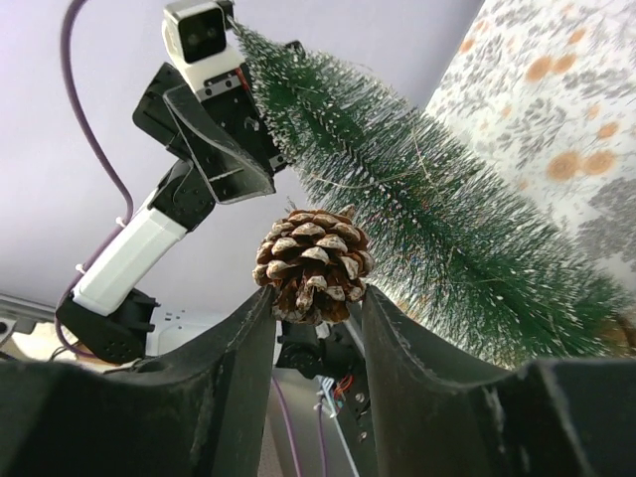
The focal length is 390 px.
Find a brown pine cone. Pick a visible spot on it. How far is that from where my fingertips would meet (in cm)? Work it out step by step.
Where the fingertips would meet: at (317, 293), depth ≈ 14.9 cm
Brown pine cone: at (314, 257), depth ≈ 12.6 cm
Forward = object depth - fingertip depth = 12.6 - 14.9 = -2.3 cm
Right of the fingertips ≈ -0.1 cm
Down from the fingertips ≈ -1.4 cm
Straight-line distance = √(forward² + right² + down²) = √((-2.3)² + (-0.1)² + (-1.4)²) = 2.7 cm
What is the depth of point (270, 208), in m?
0.87
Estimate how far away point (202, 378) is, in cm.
6.2
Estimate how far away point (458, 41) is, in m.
0.80
